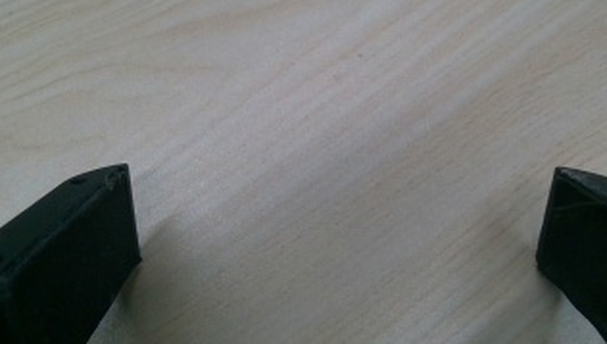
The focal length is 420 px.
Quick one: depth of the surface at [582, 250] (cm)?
7.6 cm
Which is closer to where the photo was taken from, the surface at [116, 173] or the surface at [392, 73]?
The surface at [116, 173]
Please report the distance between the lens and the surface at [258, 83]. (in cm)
11.8 cm
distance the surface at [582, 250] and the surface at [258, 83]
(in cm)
8.6 cm
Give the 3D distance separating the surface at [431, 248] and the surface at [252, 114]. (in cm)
5.8 cm
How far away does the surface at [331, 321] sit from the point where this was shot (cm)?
9.2 cm
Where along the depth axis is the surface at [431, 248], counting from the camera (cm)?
9.9 cm
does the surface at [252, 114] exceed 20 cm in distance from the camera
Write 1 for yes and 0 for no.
0
